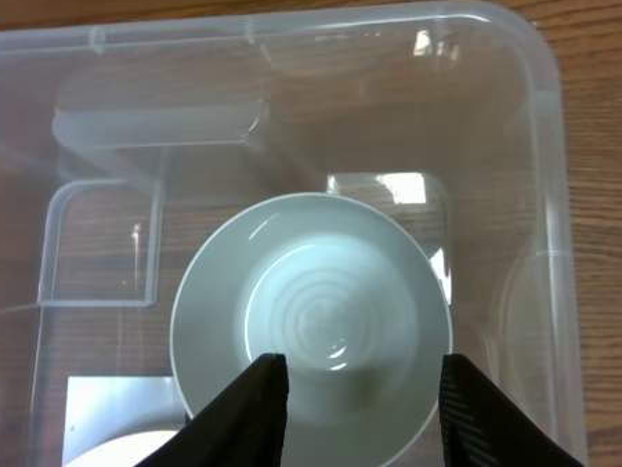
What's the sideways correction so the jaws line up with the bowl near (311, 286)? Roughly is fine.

2 cm left.

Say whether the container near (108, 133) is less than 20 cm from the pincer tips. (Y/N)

Y.

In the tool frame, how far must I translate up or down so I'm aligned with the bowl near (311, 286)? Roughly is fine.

5 cm down.

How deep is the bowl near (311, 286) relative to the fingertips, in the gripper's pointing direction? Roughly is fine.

12 cm.

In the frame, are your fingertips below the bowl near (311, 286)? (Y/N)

Y.

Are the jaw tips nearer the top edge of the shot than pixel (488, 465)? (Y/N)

Y.

